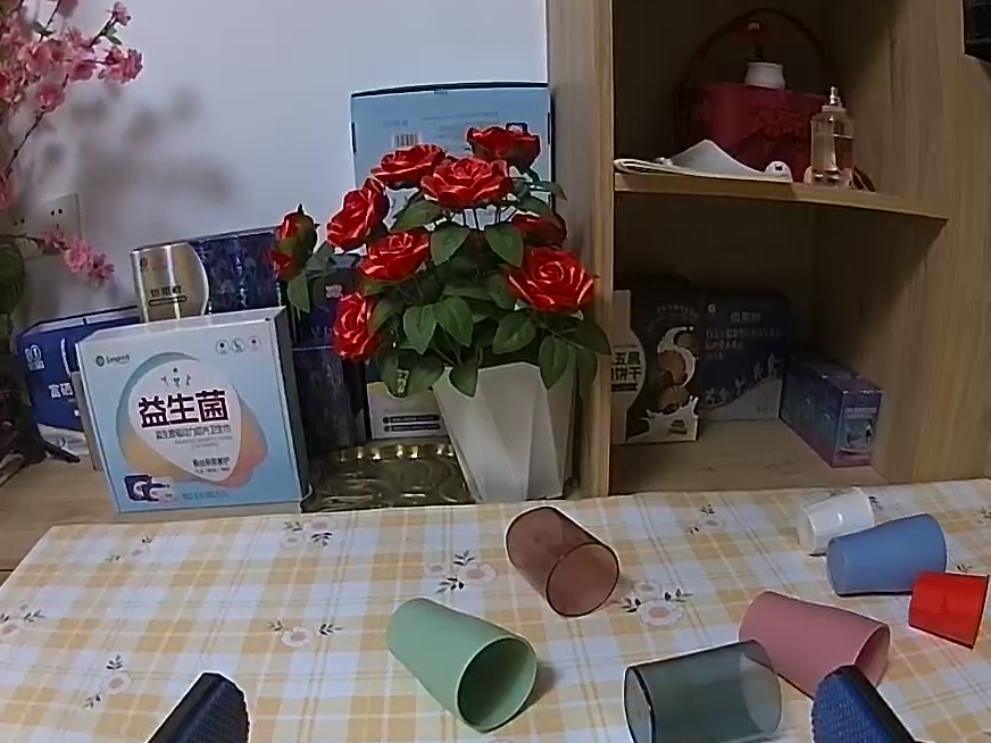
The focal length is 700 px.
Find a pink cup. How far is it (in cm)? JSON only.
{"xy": [810, 639], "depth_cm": 46.4}
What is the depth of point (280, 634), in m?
0.57
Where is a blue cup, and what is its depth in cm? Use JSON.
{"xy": [880, 561], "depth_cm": 57.0}
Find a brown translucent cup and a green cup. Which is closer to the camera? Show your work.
Brown translucent cup: pixel (551, 551), depth: about 57.7 cm
Green cup: pixel (450, 639), depth: about 46.8 cm
Comparison: 46.8 < 57.7
Closer: green cup
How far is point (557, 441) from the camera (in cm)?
78.1
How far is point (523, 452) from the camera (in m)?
0.77
